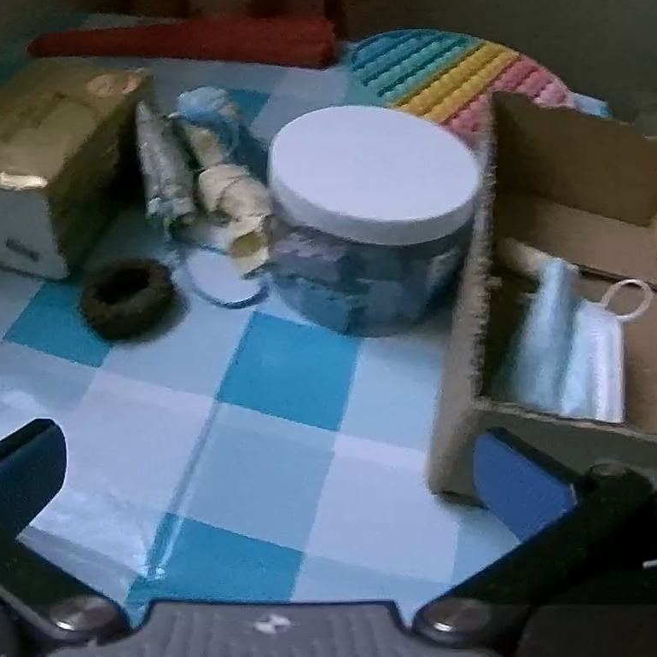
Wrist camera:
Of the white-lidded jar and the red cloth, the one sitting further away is the red cloth.
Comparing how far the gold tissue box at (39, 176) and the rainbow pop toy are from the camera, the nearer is the gold tissue box.
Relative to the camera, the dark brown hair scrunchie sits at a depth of 300 millimetres.
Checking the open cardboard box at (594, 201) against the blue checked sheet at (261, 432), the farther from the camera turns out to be the open cardboard box.
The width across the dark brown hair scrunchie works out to 45 millimetres.
